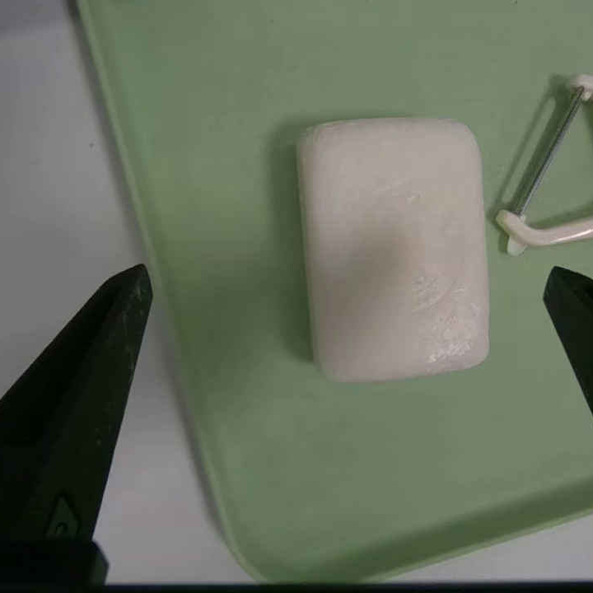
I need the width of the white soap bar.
Approx. 0.061 meters.
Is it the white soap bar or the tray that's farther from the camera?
The tray.
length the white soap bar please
Approx. 0.086 meters.
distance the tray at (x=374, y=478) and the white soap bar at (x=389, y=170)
Approx. 0.117 meters.
